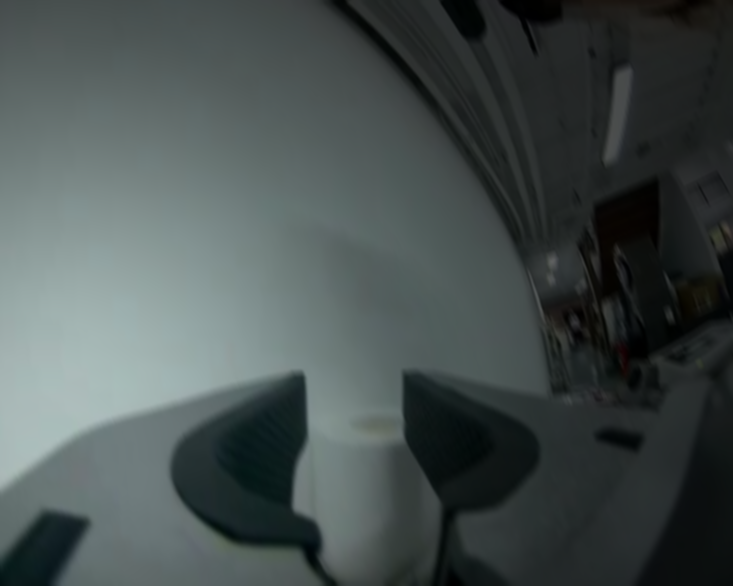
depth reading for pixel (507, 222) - 112 inches.
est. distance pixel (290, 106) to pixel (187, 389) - 12 inches.
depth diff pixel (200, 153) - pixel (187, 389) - 1 inch.
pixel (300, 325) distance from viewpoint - 7 inches.
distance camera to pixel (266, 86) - 8 inches.
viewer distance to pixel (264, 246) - 6 inches.
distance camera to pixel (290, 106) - 9 inches.
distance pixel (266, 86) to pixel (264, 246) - 8 inches.
